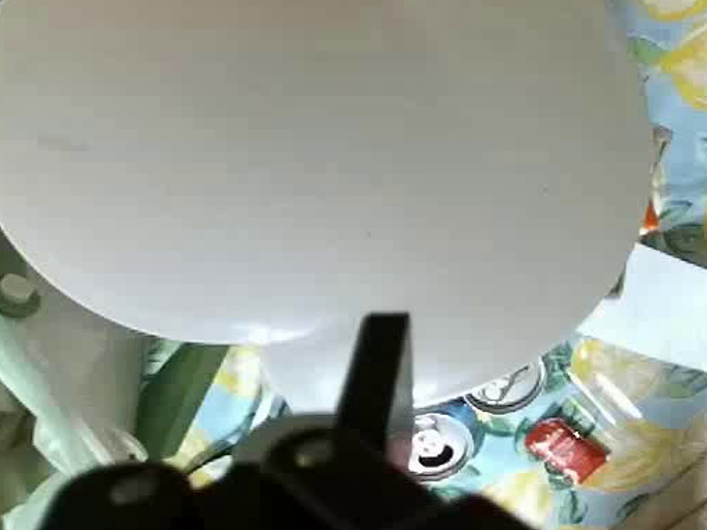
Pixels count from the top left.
Looking through the camera, the surface at (47, 154) is about 13.9 inches away.
Between the surface at (372, 437) and the surface at (528, 126), the lens is nearest to the surface at (372, 437).
The surface at (560, 168) and the surface at (209, 125) sit about 4.8 inches from each other.
The surface at (560, 168) is at a depth of 14.1 inches.
The surface at (372, 437) and the surface at (47, 154) sit about 10.0 inches from each other.
The real-world distance between the surface at (528, 126) and the surface at (491, 219) is approximately 1.5 inches.
Relative to the camera, the surface at (168, 107) sits at a depth of 13.5 inches.
The camera is separated from the surface at (491, 219) by 14.4 inches.
